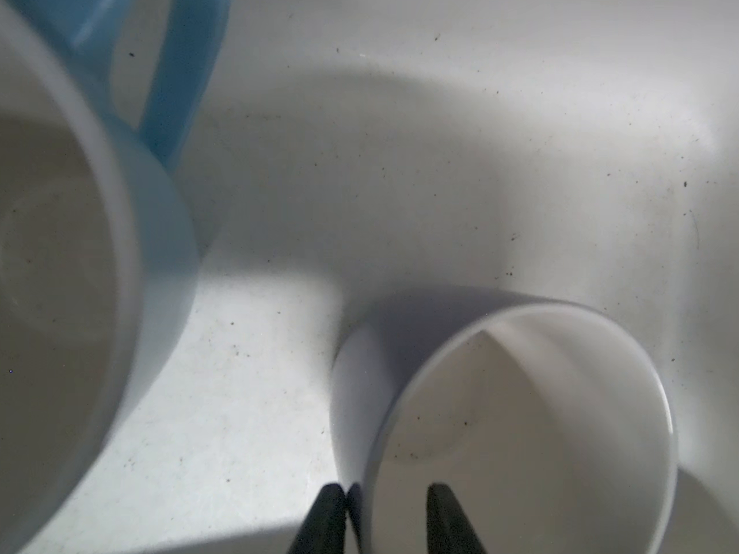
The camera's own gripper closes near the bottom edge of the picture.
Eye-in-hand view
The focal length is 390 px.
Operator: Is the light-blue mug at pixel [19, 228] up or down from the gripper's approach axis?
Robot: Up.
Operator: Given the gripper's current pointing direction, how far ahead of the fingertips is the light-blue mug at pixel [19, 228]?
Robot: 64 millimeters.
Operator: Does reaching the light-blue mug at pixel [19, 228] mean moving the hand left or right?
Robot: Left.
